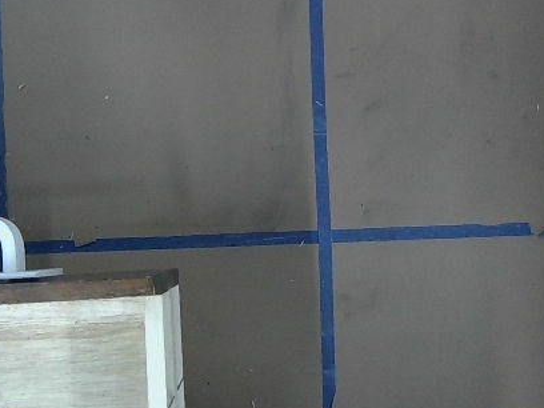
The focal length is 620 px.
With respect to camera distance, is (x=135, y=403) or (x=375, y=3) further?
(x=375, y=3)

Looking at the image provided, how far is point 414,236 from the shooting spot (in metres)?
0.471

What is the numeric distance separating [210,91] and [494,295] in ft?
0.862

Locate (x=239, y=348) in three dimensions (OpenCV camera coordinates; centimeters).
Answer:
(-2.5, 11.0, 47.1)

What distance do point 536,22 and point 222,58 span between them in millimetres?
234

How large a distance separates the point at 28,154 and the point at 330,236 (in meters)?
0.237

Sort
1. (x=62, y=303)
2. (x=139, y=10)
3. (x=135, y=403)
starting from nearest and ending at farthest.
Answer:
(x=62, y=303) → (x=135, y=403) → (x=139, y=10)

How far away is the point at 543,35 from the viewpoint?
1.533 ft

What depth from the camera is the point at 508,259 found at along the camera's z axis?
1.551 feet

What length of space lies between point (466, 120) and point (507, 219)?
3.15 inches

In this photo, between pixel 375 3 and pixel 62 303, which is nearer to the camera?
pixel 62 303

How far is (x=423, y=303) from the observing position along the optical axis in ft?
1.550

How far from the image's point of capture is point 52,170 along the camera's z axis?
1.519 ft

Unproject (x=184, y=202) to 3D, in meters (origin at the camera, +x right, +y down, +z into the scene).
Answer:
(-0.066, -0.001, 0.466)

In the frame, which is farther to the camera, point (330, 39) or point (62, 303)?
point (330, 39)

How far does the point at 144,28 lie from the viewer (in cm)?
46.1

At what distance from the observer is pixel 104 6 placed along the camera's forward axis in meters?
0.460

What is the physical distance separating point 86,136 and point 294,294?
0.197 m

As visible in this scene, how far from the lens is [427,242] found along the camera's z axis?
47.1cm

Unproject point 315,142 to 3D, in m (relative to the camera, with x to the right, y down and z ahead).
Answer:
(0.032, -0.046, 0.467)

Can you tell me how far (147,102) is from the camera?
463 millimetres

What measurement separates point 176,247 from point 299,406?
0.502ft

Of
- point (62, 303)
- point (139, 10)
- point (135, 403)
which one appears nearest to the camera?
point (62, 303)
